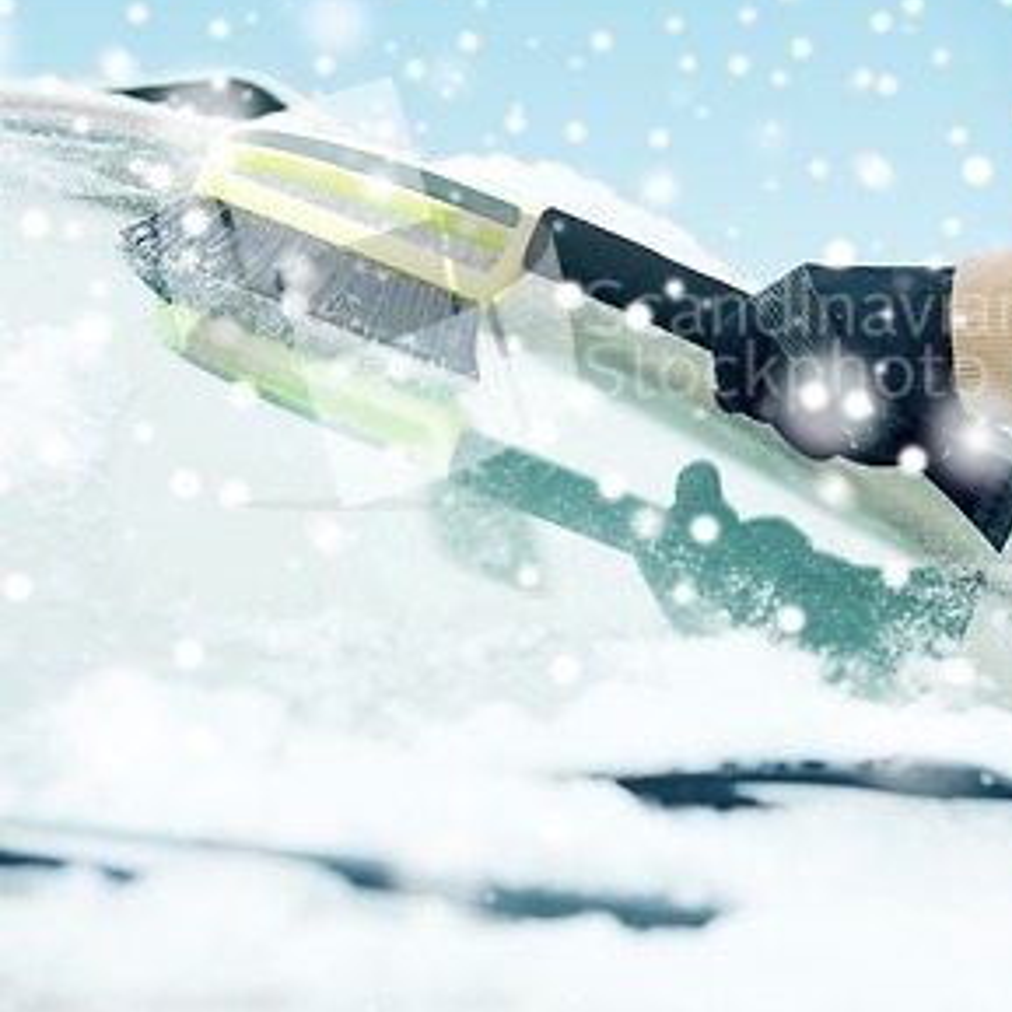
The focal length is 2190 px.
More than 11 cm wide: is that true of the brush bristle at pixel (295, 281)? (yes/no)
No

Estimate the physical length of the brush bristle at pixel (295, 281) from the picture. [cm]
17.0 cm

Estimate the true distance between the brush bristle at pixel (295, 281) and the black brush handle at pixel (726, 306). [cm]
21.7 cm

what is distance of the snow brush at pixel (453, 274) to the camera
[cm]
100.6 cm

